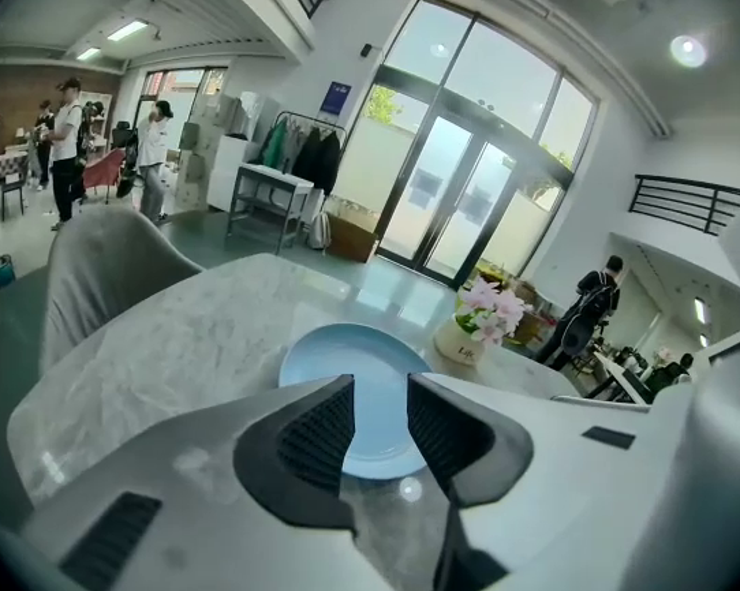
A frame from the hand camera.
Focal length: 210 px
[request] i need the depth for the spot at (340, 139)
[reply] 214cm
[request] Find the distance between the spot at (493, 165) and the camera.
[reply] 243cm
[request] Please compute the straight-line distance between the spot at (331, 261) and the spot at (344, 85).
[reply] 235cm
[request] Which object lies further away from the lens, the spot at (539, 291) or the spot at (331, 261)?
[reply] the spot at (539, 291)
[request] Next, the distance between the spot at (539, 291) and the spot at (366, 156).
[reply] 346cm
